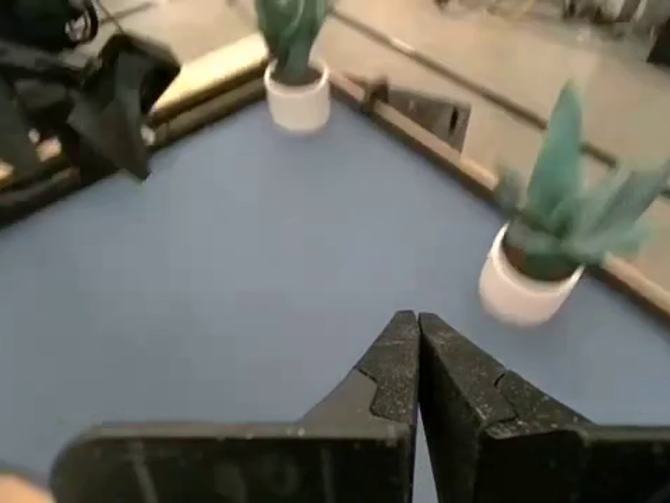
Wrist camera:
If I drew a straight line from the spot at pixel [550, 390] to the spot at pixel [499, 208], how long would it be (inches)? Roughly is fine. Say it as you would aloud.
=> ten inches
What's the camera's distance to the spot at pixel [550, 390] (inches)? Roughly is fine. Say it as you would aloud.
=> eighteen inches
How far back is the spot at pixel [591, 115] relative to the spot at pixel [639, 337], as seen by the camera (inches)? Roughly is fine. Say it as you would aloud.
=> seventy-five inches
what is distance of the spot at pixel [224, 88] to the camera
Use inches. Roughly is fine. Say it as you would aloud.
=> thirty-one inches
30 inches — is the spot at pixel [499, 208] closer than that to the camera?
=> yes
